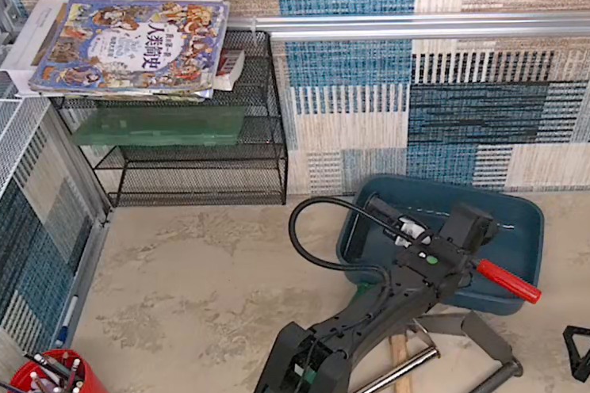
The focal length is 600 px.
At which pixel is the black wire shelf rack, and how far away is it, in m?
(242, 173), 1.216 m
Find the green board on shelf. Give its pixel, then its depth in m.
(108, 124), 1.012 m
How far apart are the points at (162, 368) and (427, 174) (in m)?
0.63
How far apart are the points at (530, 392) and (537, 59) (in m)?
0.57
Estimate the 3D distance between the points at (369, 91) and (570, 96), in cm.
37.0
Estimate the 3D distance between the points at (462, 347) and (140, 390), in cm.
53.2
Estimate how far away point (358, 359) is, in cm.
69.7
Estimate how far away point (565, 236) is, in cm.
120.2
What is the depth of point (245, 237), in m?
1.17
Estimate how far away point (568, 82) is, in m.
1.08
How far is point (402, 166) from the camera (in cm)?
122.8
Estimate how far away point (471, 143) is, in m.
1.18
